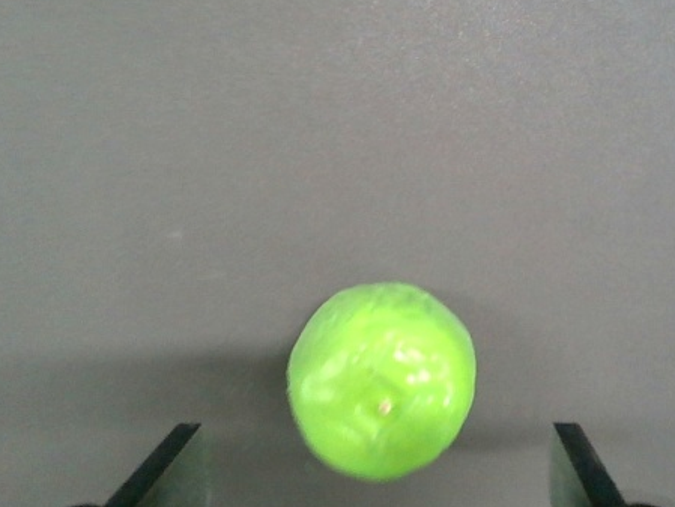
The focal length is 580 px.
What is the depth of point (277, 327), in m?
0.27
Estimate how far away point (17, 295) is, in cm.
25.7
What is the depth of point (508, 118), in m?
0.27
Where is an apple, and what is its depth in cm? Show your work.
Position in the image: (382, 381)
Endpoints: (323, 461), (438, 301)
Size in pixels = √((438 - 323)² + (461 - 301)²) = 197 px
Physical size ≈ 7.1 cm
Distance = focal length × physical size / size in pixels = 580 × 7.1 / 197 = 20.9 cm
